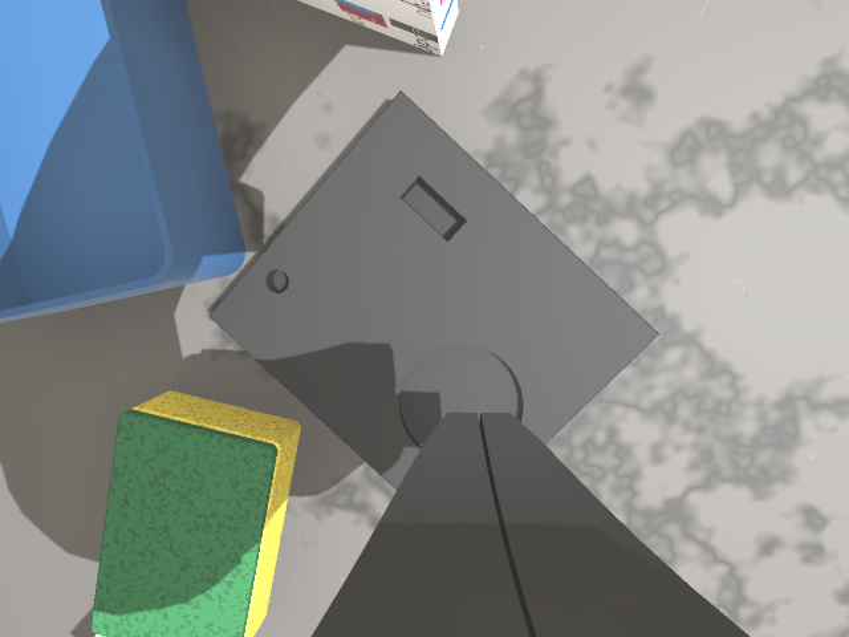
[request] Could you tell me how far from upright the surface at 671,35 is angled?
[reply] 90°.
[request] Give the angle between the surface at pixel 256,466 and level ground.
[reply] 0°.
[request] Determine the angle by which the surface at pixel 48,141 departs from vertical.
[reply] 90°.
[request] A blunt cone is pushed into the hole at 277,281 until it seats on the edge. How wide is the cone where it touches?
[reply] 1.0 cm.
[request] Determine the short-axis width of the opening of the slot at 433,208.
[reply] 1.1 cm.
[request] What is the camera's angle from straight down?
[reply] 10°.
